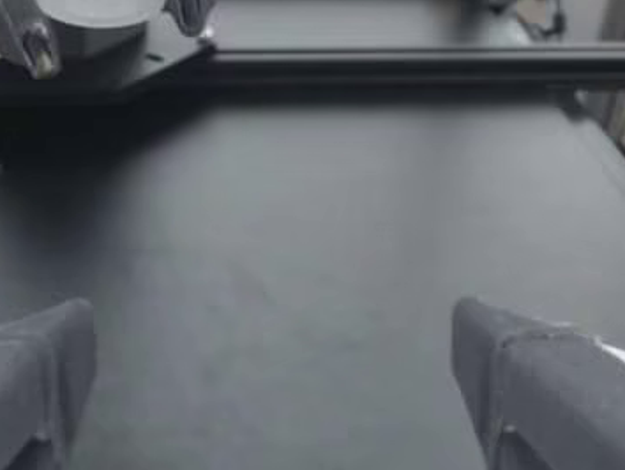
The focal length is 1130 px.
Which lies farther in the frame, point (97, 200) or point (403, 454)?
point (97, 200)

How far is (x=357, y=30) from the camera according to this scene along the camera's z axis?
734 millimetres

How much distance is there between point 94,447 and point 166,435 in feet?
0.09

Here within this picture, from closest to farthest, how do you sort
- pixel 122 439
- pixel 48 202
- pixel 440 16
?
pixel 122 439, pixel 48 202, pixel 440 16

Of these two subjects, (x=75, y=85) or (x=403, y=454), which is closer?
(x=403, y=454)

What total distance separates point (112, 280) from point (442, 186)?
0.602 ft

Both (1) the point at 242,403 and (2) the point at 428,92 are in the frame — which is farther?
(2) the point at 428,92

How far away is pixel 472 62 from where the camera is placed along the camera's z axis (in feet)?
2.20

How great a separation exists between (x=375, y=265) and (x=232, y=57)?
7.50 inches

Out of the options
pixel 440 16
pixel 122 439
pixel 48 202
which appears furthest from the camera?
pixel 440 16

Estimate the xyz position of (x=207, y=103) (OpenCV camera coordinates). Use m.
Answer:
(-0.060, -0.075, 0.643)

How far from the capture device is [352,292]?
50.5 cm

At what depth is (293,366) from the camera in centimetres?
45.9

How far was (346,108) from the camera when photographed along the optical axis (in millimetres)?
648

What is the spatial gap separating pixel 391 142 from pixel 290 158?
6.0cm

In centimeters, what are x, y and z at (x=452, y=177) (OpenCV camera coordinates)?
(7.3, -3.0, 59.2)

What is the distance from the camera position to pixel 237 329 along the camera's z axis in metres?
0.48

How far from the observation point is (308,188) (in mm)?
574

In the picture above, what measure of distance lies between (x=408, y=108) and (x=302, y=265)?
6.75 inches

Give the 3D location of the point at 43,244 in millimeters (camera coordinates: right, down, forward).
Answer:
(-124, 4, 517)

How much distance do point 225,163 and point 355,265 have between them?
0.11m

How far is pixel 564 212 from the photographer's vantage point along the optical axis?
0.57 m

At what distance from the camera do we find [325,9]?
0.76 meters
